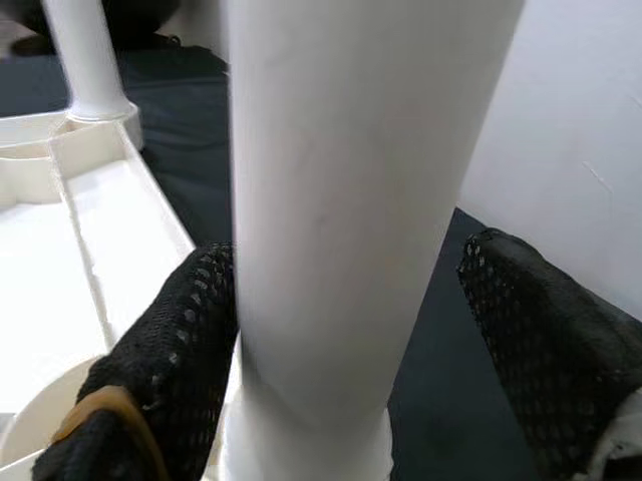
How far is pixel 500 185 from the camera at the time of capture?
363 mm

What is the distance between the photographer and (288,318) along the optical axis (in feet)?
0.21

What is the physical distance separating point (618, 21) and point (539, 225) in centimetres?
15.5

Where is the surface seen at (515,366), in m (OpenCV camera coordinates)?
(0.035, 0.024, 0.072)

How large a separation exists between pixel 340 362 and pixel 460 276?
4.2 cm

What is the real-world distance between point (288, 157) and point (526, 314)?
0.160 feet

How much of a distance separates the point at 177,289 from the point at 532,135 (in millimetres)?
340

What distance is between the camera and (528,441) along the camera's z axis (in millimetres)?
68

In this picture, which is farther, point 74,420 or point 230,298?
point 230,298

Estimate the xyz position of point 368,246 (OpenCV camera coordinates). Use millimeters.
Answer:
(7, 2, 59)

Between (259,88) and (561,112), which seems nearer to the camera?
(259,88)

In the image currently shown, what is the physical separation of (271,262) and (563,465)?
0.05 metres

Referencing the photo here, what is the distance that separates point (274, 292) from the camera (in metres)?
0.07

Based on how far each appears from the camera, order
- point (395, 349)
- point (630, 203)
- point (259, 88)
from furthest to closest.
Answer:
1. point (630, 203)
2. point (395, 349)
3. point (259, 88)

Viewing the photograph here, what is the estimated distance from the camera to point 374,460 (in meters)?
0.10

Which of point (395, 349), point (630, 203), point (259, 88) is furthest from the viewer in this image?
point (630, 203)

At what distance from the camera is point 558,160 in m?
0.32

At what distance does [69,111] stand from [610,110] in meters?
0.43

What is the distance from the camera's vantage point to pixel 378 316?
0.07 m

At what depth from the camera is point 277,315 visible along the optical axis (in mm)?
66

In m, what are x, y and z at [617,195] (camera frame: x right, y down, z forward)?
(0.219, -0.029, 0.298)

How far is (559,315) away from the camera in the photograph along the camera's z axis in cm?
6.3
